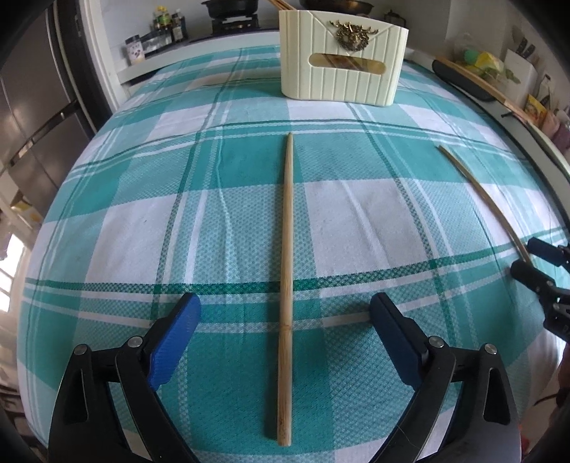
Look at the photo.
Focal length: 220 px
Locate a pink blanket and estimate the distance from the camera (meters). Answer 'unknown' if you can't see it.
unknown
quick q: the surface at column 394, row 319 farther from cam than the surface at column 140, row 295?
no
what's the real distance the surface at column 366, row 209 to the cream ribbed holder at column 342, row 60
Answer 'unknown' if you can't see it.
approx. 0.199 m
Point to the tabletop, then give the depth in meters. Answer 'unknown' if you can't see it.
column 106, row 220, 0.149 m
